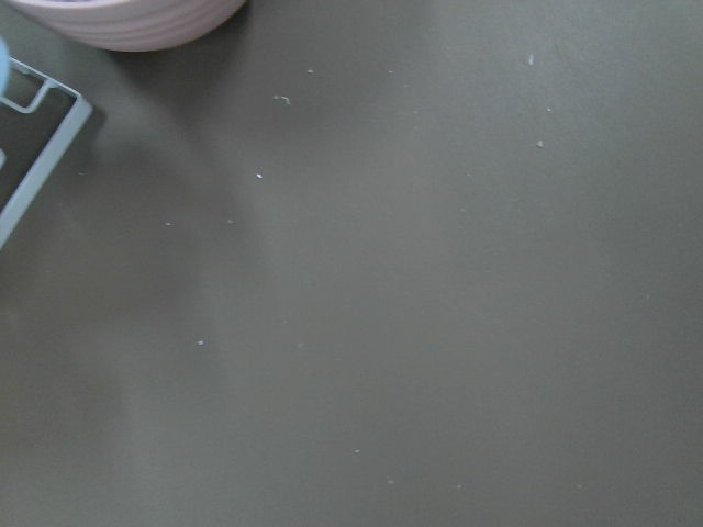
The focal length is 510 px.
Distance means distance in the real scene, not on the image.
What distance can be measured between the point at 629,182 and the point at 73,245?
35.4cm

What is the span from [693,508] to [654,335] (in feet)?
0.325

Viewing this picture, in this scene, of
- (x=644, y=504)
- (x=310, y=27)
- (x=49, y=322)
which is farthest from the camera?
(x=310, y=27)

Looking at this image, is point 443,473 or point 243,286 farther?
point 243,286

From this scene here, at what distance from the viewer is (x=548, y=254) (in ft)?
1.036

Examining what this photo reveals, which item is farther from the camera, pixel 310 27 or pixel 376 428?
pixel 310 27

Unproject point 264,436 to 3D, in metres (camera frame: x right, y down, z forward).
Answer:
(-0.051, 0.099, 0.298)

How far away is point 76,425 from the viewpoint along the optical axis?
0.300 meters

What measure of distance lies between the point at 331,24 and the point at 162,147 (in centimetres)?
14.0

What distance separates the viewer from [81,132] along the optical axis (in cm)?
33.4

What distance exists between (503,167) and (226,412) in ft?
0.748

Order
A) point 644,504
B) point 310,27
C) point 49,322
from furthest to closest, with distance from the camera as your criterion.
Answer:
point 310,27
point 49,322
point 644,504

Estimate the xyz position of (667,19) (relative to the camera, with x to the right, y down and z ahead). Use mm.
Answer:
(214, -168, 344)

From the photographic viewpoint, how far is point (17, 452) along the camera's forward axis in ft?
0.977

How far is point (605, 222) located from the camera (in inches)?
12.57

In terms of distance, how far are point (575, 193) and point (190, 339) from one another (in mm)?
255

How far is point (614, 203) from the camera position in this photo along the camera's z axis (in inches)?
12.65

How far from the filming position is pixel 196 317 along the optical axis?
0.311 m

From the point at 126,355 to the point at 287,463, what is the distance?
0.116 meters

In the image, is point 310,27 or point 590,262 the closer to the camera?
point 590,262

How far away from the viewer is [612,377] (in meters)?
0.302

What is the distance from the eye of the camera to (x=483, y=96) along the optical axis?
1.102ft

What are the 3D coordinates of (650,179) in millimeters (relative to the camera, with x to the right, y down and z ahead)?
(190, -55, 324)
